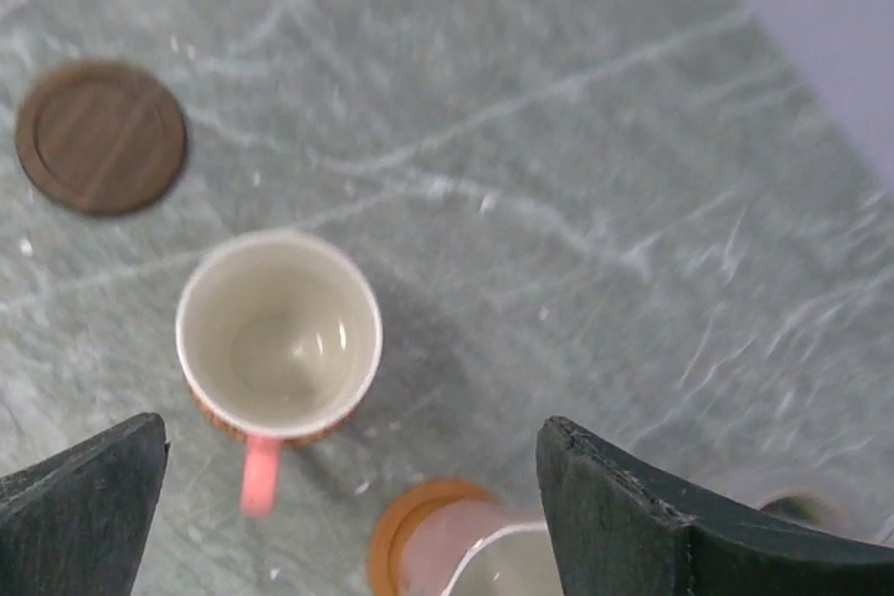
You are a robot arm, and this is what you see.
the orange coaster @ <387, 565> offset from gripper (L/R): 13 mm to the right
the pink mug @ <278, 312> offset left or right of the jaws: 48 mm to the left
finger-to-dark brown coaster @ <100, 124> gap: 289 mm
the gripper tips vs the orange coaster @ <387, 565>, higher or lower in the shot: higher
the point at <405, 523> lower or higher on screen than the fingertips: lower
